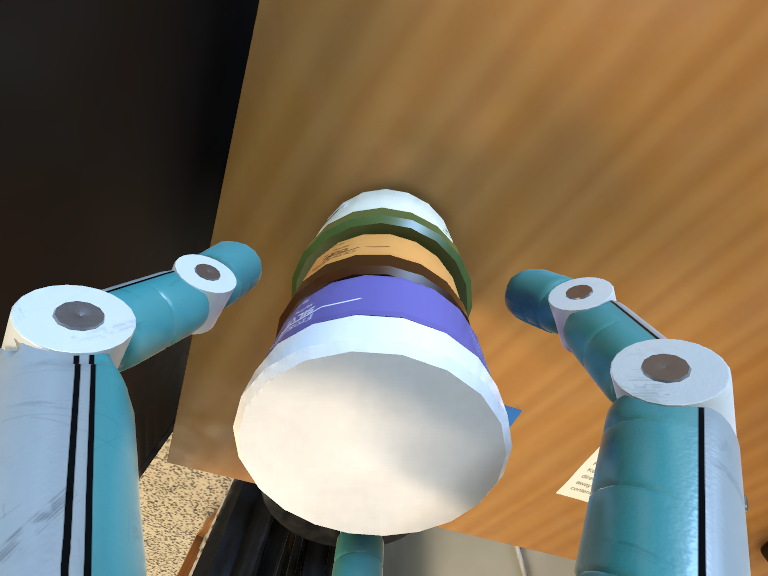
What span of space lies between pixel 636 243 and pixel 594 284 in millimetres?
155

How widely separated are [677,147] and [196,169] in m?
0.278

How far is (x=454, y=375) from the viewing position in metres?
0.078

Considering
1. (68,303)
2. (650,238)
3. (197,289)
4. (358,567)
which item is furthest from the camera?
(650,238)

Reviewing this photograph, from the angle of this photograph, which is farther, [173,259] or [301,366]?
[173,259]

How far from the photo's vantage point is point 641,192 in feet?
0.660

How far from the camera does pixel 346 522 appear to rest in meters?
0.105

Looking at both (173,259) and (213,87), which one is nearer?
(213,87)

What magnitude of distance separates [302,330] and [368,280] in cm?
2.7

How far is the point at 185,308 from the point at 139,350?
14 mm

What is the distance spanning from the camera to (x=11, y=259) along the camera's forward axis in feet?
0.389

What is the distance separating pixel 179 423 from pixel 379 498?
272 mm

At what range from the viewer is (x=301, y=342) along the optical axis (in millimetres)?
82

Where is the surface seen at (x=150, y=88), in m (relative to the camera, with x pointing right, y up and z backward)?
(-0.103, 0.088, -0.153)

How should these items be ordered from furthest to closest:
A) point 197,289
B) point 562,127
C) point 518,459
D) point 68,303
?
point 518,459 > point 562,127 > point 197,289 > point 68,303

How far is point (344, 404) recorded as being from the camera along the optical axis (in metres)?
0.083

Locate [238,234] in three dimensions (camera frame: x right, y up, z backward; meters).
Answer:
(-0.092, 0.034, -0.222)

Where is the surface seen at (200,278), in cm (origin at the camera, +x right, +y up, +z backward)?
(-4.8, 0.3, -9.2)

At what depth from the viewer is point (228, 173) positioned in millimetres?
205

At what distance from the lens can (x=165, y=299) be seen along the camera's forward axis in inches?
3.15

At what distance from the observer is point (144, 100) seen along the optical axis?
0.500 ft

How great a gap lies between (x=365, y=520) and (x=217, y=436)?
25.3 centimetres
